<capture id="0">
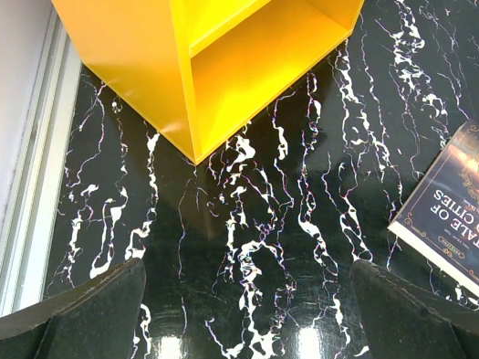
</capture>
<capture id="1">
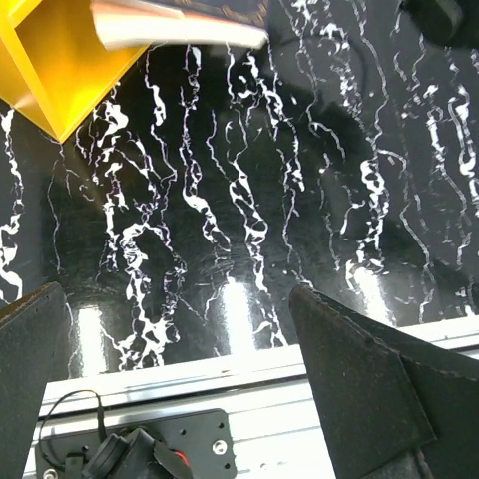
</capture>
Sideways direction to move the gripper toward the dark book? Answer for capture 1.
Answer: Left.
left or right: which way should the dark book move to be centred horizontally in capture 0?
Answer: Left.
